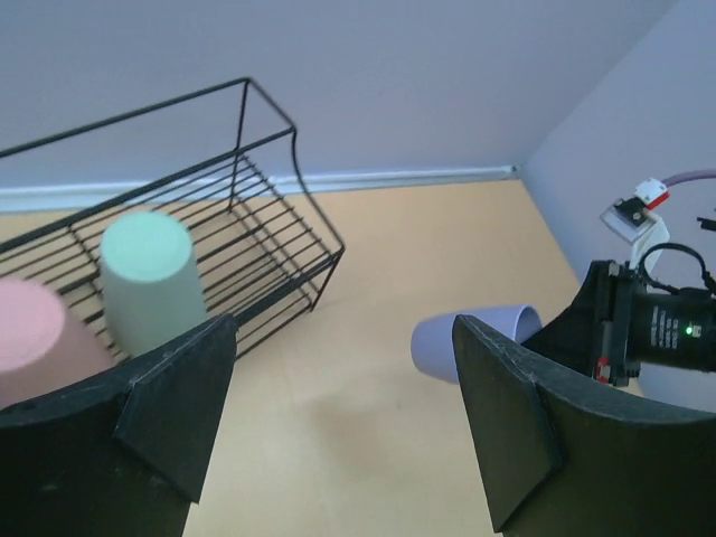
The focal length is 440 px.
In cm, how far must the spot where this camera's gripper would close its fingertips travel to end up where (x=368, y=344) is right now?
48.8

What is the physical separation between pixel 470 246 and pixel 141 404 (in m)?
0.751

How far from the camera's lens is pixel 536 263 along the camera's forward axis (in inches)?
32.74

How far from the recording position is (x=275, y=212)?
2.253 ft

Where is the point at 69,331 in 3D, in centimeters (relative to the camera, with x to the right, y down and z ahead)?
(-18.6, 3.6, 27.6)

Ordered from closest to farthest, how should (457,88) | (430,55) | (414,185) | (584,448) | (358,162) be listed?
(584,448) → (430,55) → (457,88) → (358,162) → (414,185)

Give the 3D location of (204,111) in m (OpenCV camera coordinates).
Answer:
(-0.205, -0.213, 0.569)

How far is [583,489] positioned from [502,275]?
0.754 meters

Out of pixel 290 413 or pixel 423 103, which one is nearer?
pixel 290 413

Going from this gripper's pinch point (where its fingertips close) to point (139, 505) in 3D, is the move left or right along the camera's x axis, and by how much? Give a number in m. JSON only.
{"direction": "left", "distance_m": 0.039}

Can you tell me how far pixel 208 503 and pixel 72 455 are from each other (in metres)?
0.474

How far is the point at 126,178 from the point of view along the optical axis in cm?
62.6

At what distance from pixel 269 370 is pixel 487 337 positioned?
1.585 ft

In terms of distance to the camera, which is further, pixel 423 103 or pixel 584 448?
pixel 423 103

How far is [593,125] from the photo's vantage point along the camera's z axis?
0.807m

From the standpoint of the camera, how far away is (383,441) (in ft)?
1.862

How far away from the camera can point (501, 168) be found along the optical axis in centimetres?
94.0

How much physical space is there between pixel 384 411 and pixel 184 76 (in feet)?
1.604

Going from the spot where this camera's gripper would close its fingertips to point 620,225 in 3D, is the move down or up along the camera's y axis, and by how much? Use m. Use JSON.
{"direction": "up", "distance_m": 0.057}

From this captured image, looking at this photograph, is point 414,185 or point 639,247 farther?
point 414,185

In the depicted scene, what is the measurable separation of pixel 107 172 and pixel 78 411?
638 millimetres

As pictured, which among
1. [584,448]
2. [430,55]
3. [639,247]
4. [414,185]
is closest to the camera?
[584,448]

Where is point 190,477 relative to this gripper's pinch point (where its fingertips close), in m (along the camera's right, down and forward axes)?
(-0.039, 0.037, -0.035)

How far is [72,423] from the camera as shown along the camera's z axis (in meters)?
0.068

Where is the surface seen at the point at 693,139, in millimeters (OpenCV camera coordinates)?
(509, -208, 665)

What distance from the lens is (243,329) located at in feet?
1.900

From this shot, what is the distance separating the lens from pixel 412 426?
59.1 cm
